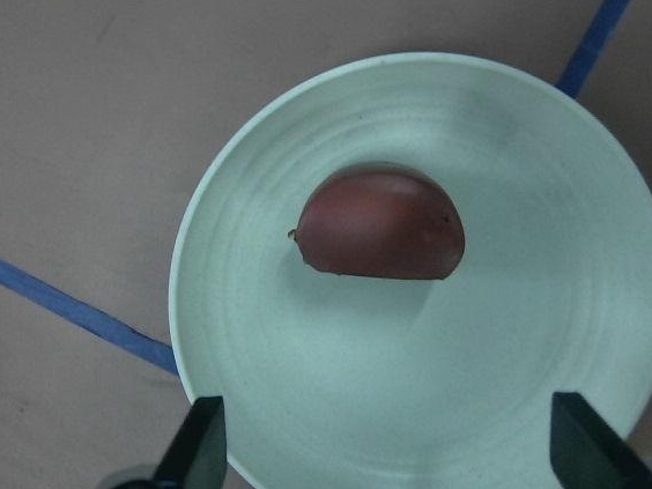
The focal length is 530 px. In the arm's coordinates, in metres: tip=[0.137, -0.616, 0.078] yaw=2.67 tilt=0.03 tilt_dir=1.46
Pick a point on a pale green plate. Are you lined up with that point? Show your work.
Pale green plate: pixel (358, 384)
Going straight down, the gripper lands at: (369, 324)
Offset right in the picture ≈ -0.005 m
Offset up in the picture ≈ -0.028 m
Picture right, in the arm's axes = (cos(yaw), sin(yaw)) = (cos(2.67), sin(2.67)) = (-0.891, 0.454)
Picture up, in the arm's axes = (-sin(yaw), cos(yaw)) = (-0.454, -0.891)
Move = offset right × picture right + offset up × picture up = -0.005 × (-0.891, 0.454) + (-0.028) × (-0.454, -0.891) = (0.017, 0.023) m
Target = tip + move = (0.137, -0.616) + (0.017, 0.023) = (0.154, -0.593) m
Length of the move = √(0.017² + 0.023²) = 0.029 m
Lined up (within 0.02 m)? 0.029 ≥ 0.02, so no
